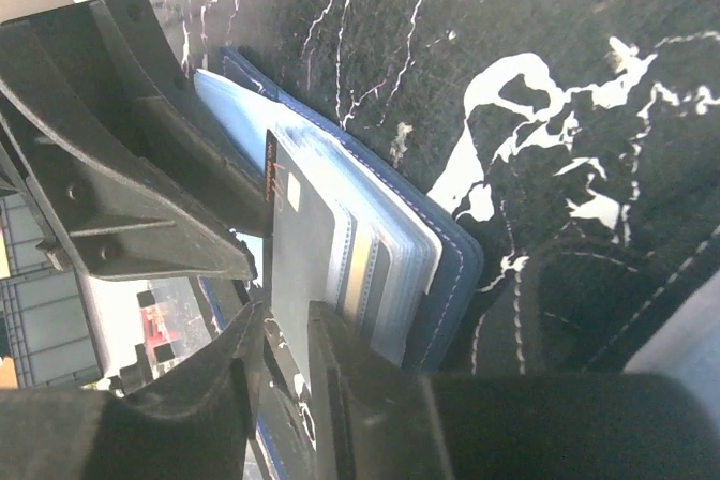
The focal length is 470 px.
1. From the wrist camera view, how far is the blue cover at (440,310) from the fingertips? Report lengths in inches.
2.1 in
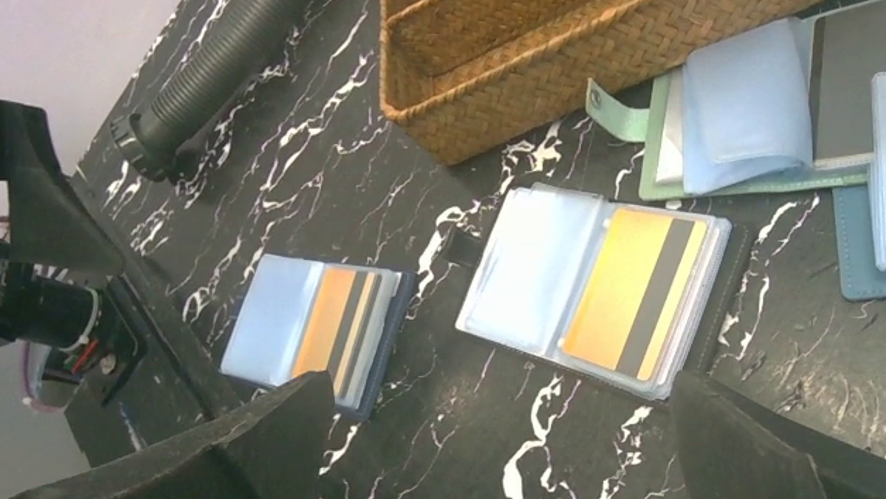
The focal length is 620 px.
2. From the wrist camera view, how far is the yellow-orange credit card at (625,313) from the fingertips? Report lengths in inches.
7.2 in
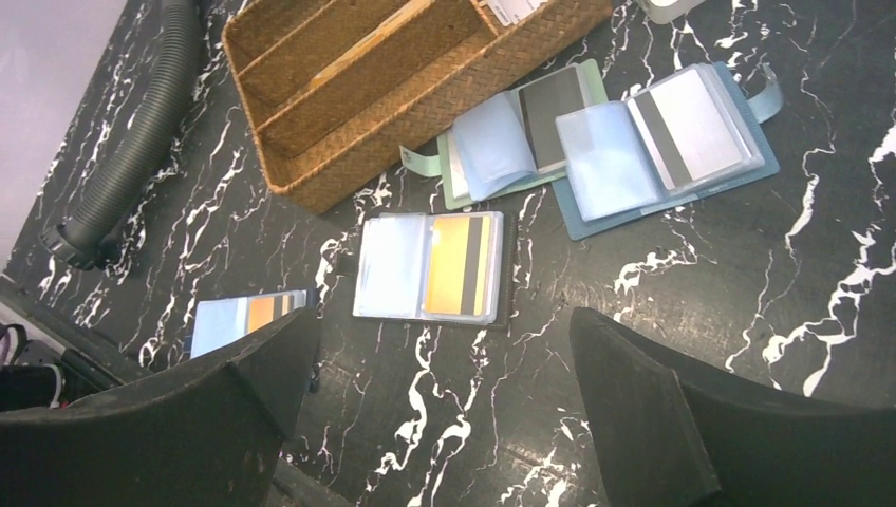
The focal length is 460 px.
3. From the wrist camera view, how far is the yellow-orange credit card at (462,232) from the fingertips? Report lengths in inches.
10.2 in
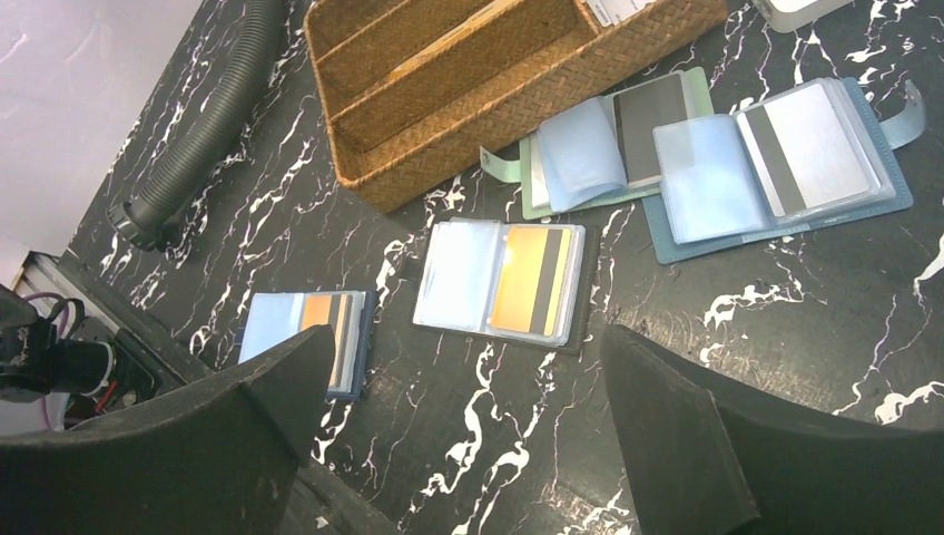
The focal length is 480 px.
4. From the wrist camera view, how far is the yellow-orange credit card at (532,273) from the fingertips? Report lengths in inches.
9.7 in
